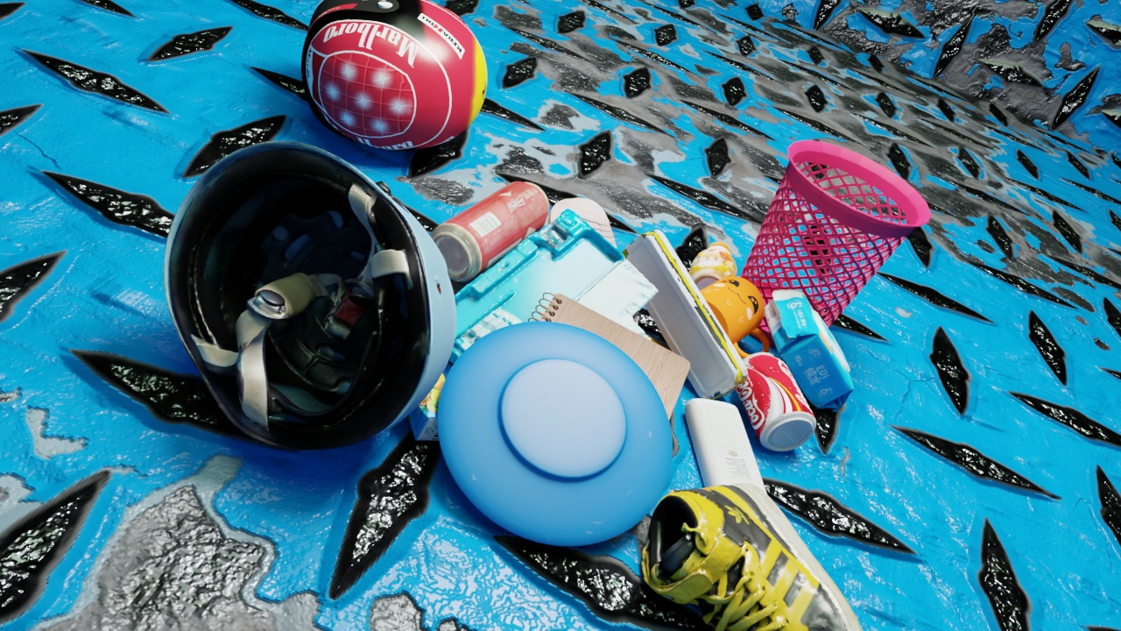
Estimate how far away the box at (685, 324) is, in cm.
93.0
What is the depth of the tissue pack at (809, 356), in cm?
97.0
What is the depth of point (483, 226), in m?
0.88
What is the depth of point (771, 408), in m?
0.87
